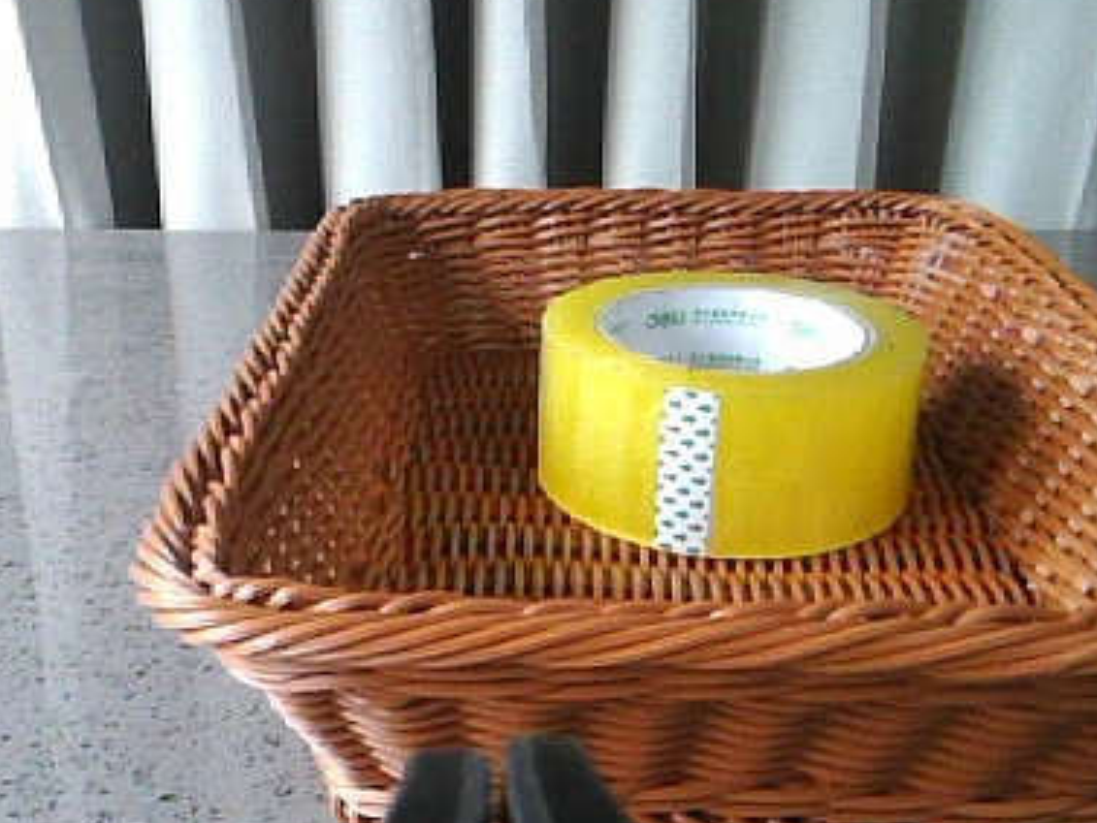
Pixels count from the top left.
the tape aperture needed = 10.7 centimeters
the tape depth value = 37.2 centimeters
